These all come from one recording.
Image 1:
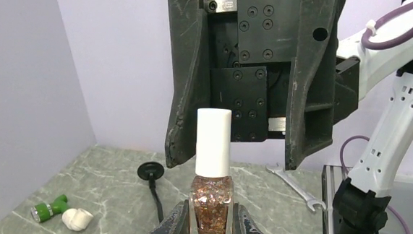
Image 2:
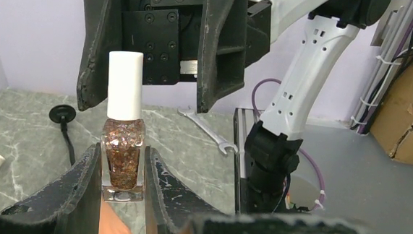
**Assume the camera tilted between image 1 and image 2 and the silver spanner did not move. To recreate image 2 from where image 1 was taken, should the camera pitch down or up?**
down

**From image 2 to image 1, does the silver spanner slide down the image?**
yes

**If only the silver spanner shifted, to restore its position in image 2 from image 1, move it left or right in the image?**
left

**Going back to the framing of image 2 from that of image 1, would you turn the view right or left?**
right

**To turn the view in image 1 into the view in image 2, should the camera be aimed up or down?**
down

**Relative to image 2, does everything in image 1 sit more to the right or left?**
right

